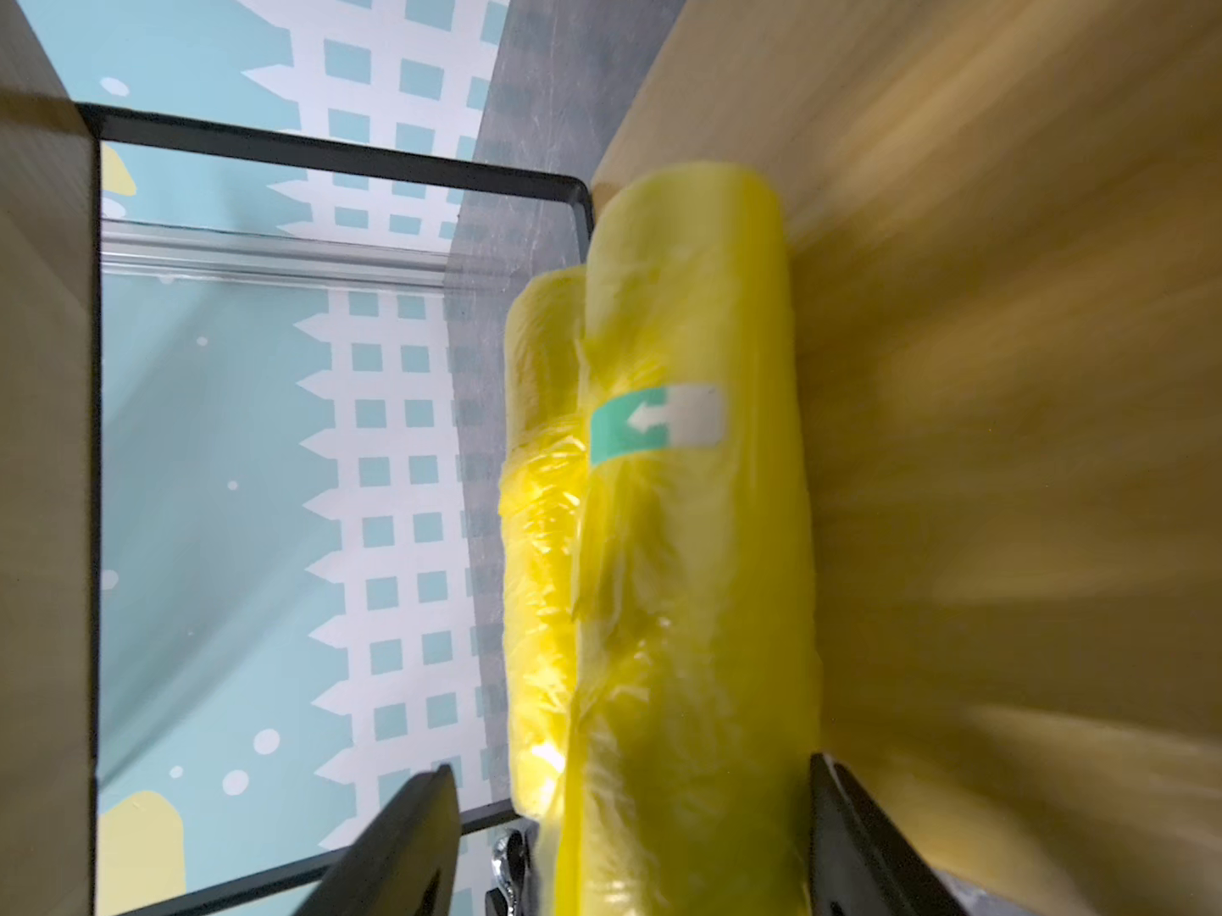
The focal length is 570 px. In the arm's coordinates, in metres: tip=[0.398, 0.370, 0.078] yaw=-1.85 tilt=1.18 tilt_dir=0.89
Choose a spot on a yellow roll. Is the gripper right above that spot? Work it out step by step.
Yellow roll: pixel (691, 573)
Where the gripper would land: (625, 816)
Error right in the picture: about 0.004 m
Error up in the picture: about 0.039 m
Picture right, in the arm's axes = (cos(yaw), sin(yaw)) = (cos(-1.85), sin(-1.85)) = (-0.276, -0.961)
Picture up, in the arm's axes = (-sin(yaw), cos(yaw)) = (0.961, -0.276)
Move = error right * picture right + error up * picture up = 0.004 * (-0.276, -0.961) + 0.039 * (0.961, -0.276) = (0.036, -0.015) m
Goal = tip + move = (0.398, 0.370) + (0.036, -0.015) = (0.434, 0.355) m
Length of the move = sqrt(0.036^2 + (-0.015)^2) = 0.039 m
Lined up (within 0.02 m)? 0.039 >= 0.02, so no
